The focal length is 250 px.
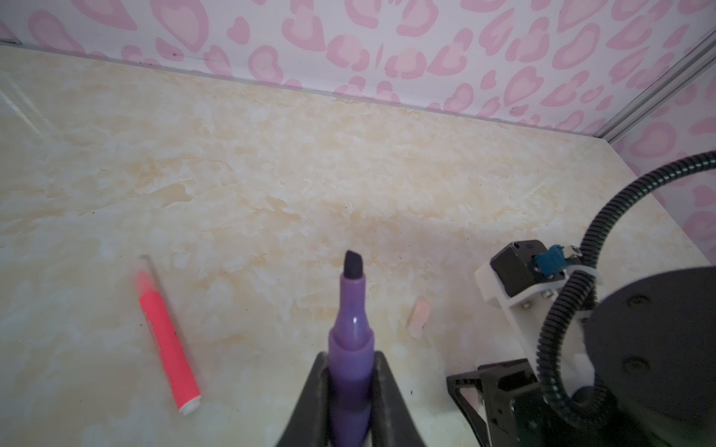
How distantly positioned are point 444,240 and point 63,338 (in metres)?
0.384

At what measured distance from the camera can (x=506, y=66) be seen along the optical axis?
1.541 feet

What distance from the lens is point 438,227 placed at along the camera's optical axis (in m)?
0.341

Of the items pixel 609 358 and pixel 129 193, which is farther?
pixel 129 193

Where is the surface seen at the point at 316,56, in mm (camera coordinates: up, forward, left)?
(265, 426, 54)

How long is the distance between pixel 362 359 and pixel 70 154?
39.7 cm

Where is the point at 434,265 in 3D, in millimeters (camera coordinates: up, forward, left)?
(-49, 309, -106)

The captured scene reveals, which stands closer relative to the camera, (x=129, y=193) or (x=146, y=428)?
(x=146, y=428)

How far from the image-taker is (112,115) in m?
0.322

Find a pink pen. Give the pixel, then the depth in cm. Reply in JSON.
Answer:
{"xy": [166, 339], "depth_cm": 20.4}

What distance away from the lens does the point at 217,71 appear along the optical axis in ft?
1.381

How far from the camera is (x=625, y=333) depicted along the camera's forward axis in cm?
8.8

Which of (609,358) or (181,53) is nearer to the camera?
(609,358)

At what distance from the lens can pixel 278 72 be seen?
441 mm

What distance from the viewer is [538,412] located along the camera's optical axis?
14.7 centimetres

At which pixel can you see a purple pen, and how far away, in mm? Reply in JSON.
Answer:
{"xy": [351, 339], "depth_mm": 69}

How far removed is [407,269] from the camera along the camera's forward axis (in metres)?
0.298

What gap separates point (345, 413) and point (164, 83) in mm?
475

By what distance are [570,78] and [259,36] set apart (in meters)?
0.593
